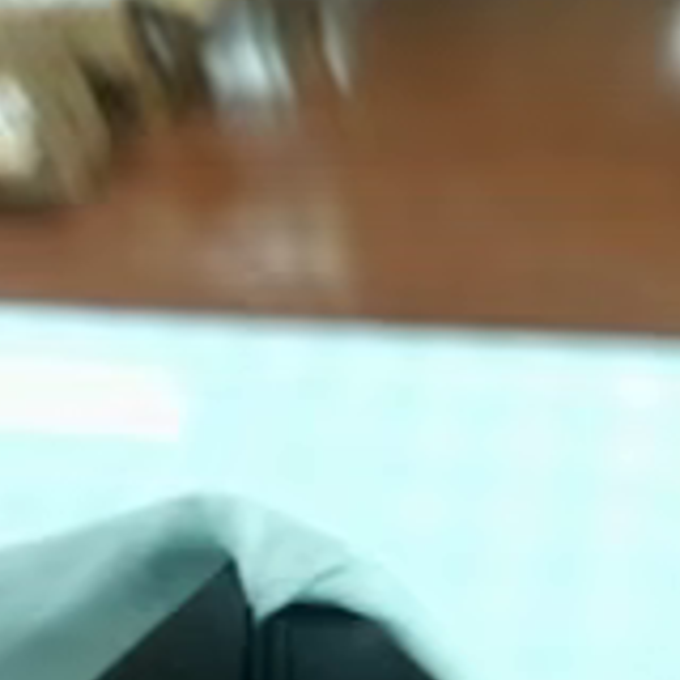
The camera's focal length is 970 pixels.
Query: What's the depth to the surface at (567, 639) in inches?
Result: About 27.6 inches.
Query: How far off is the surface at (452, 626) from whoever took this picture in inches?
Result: About 28.2 inches.
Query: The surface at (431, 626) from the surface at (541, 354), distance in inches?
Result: About 11.3 inches.
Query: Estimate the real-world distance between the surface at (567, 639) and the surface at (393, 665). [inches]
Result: About 23.8 inches.
